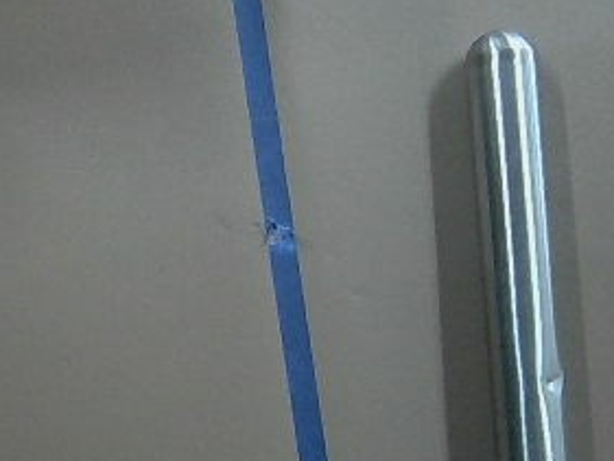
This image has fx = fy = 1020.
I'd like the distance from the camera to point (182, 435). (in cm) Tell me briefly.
The picture puts point (182, 435) at a depth of 35.6 centimeters.
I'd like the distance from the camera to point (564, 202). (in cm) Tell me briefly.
The picture puts point (564, 202) at a depth of 37.0 centimeters.
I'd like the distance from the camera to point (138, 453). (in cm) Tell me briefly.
The picture puts point (138, 453) at a depth of 35.4 centimeters.
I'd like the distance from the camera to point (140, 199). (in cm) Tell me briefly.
The picture puts point (140, 199) at a depth of 35.2 centimeters.
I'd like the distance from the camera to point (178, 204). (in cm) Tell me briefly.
The picture puts point (178, 204) at a depth of 35.4 centimeters.
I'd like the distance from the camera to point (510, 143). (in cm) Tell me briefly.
The picture puts point (510, 143) at a depth of 35.4 centimeters.
